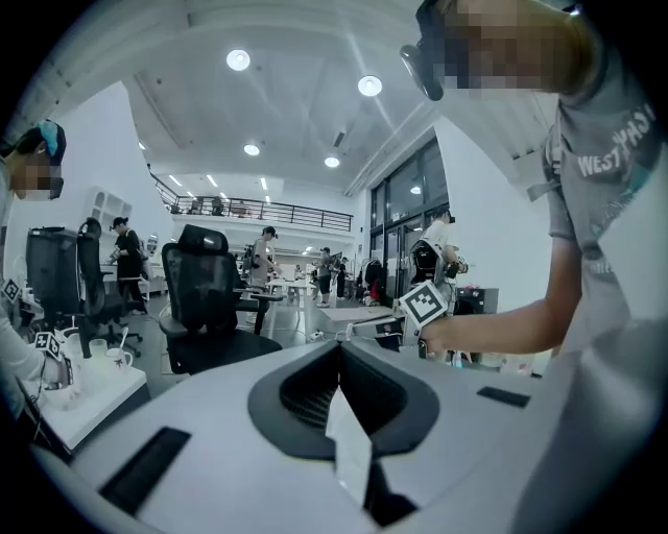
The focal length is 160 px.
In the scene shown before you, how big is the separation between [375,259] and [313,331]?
331.5cm

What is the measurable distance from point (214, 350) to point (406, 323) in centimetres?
92.6

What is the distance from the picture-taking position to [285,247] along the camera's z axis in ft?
22.059

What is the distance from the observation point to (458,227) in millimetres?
2304

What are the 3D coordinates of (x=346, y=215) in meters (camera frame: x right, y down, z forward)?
(0.398, -2.128, 6.379)

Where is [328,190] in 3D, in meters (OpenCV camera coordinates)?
(-0.358, -3.321, 6.467)

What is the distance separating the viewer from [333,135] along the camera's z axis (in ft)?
13.694

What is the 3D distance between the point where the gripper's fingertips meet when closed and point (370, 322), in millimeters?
231

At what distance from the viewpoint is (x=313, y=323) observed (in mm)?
2734

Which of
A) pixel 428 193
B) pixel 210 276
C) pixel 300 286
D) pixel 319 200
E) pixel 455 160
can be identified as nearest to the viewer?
pixel 210 276

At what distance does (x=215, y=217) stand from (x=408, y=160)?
6.810 meters

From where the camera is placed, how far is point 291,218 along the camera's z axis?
5.954 meters

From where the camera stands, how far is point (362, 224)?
18.910ft

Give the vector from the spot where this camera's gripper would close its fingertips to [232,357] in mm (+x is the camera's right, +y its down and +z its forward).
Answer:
(-526, 401, 524)

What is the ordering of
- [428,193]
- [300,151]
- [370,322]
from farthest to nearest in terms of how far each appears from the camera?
[300,151] > [428,193] > [370,322]

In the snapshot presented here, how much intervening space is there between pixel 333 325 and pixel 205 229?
95.19 inches

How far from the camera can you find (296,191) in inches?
240.95

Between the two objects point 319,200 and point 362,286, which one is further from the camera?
point 319,200

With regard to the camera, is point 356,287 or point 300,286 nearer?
point 300,286

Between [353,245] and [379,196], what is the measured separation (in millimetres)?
2153

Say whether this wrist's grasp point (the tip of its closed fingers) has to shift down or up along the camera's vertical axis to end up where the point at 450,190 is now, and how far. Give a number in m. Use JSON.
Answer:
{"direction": "up", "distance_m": 1.494}

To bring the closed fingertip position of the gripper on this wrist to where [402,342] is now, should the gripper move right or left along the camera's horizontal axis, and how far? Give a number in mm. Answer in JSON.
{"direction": "right", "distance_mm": 118}

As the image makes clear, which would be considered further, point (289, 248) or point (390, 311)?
point (289, 248)

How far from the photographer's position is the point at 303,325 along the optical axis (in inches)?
100.85

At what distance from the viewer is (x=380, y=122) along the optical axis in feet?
11.229

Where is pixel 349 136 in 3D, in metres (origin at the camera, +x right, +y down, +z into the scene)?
(0.396, -4.088, 4.095)

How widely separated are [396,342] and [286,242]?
21.601 feet
